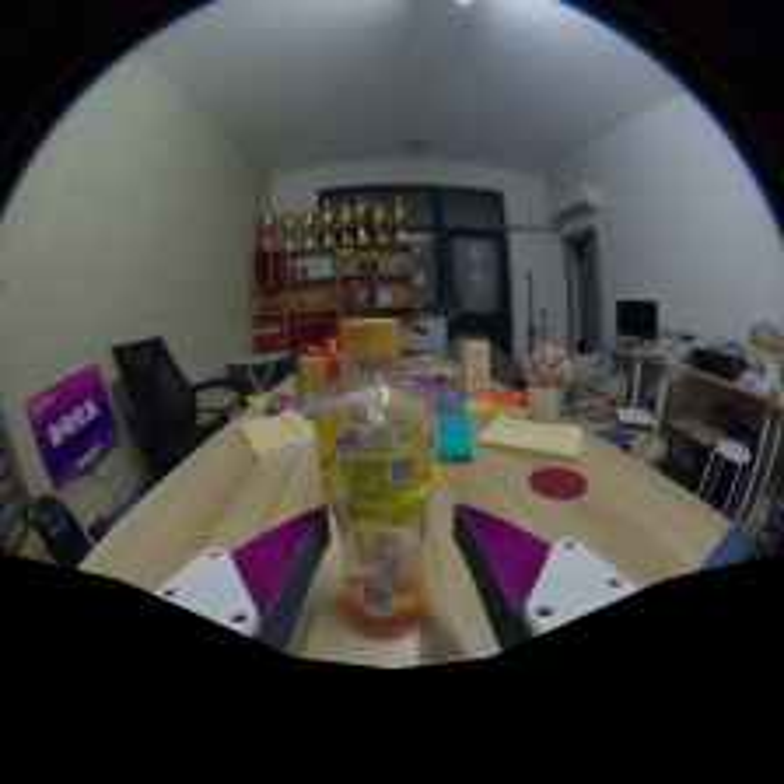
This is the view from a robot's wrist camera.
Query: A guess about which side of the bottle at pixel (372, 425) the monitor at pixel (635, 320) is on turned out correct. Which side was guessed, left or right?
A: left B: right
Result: B: right
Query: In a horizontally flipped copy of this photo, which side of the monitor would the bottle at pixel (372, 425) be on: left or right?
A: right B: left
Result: A: right
